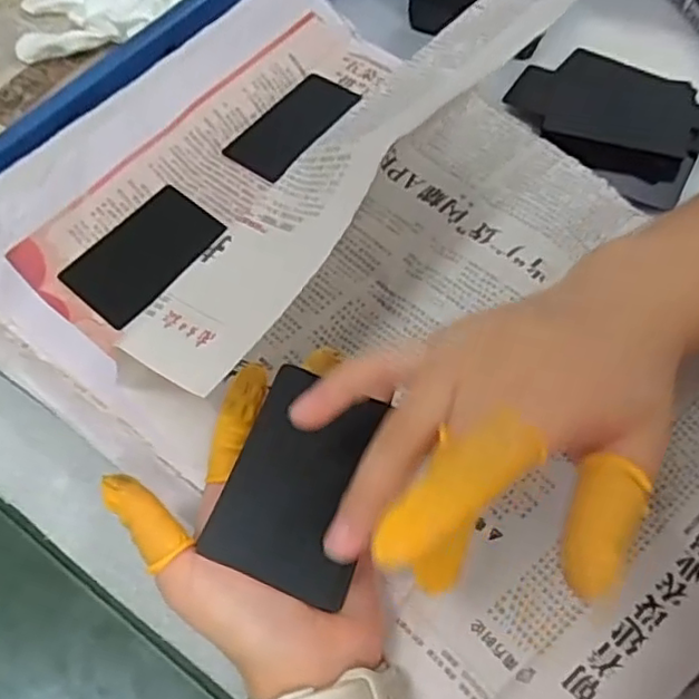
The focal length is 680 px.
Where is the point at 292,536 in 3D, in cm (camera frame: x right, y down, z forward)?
(-2.4, 7.7, 26.5)

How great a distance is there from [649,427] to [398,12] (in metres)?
0.425

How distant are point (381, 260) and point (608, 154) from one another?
0.177 m

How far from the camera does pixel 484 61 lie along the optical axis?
34.1 cm

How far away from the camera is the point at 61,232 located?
373 mm

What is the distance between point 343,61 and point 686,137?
21.5cm

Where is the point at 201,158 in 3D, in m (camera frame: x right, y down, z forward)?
(-0.090, -0.106, 0.411)

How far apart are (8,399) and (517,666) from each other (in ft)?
0.972

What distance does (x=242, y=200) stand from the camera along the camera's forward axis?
397mm

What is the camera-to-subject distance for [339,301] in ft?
1.180

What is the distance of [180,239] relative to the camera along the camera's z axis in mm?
382

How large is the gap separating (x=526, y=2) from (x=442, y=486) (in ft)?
0.903

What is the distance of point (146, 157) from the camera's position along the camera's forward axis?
1.317 ft

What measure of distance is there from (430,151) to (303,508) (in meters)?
0.232

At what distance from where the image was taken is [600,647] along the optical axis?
0.280 m

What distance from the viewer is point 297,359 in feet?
1.124

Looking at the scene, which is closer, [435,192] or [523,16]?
[523,16]

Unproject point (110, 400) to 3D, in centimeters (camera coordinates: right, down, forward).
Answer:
(-12.2, 2.8, 33.1)

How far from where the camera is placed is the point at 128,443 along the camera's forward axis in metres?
0.327
